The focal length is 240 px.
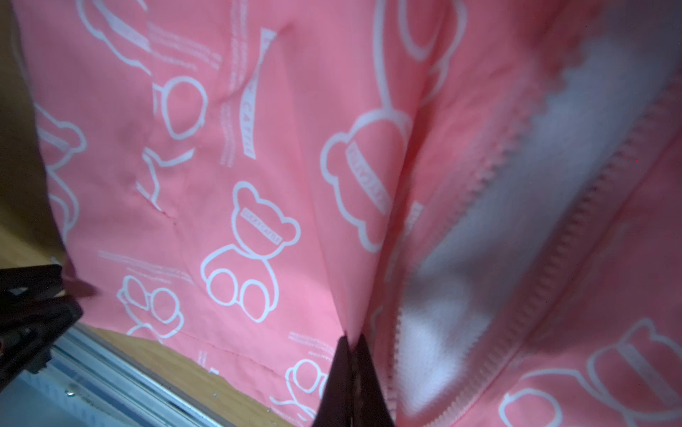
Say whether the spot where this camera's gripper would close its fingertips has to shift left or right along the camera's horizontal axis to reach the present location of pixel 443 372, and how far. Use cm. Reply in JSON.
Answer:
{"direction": "right", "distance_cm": 4.0}

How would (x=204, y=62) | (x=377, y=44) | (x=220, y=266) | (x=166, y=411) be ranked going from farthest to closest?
(x=166, y=411) → (x=220, y=266) → (x=204, y=62) → (x=377, y=44)

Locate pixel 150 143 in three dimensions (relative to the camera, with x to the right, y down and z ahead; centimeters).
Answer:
(-8.7, -2.9, 10.8)

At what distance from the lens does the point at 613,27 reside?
0.060 m

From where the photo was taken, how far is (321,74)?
0.076m

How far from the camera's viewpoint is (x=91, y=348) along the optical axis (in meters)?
0.192

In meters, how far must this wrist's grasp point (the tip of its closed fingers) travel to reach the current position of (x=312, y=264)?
0.033

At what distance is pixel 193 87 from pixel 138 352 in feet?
0.622

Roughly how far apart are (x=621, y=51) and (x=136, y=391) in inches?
12.71

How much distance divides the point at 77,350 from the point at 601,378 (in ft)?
1.095

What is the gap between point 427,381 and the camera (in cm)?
9.7

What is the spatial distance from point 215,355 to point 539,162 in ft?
0.587

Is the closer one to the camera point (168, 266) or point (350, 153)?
point (350, 153)

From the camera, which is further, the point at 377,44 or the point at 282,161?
the point at 282,161

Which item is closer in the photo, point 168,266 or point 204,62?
point 204,62

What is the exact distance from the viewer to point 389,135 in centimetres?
7.7

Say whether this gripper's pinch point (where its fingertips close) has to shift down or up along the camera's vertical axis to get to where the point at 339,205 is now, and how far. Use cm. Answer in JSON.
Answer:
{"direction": "up", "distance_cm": 5.3}

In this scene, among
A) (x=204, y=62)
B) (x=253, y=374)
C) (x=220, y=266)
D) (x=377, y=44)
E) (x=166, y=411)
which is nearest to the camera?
(x=377, y=44)

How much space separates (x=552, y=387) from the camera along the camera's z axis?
88mm

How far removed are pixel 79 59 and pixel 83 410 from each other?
0.298 metres

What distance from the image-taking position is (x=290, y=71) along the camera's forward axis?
8.0 centimetres

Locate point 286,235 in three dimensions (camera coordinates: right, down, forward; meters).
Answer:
(-0.023, 0.009, 0.102)

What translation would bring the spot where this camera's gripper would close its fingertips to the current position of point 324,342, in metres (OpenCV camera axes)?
(-0.009, 0.006, 0.016)

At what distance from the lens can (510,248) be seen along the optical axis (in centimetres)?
8.0

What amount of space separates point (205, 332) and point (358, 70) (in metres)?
0.148

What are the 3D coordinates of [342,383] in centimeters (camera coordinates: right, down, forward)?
(0.0, 4.7, 6.9)

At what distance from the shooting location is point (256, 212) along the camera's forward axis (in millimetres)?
101
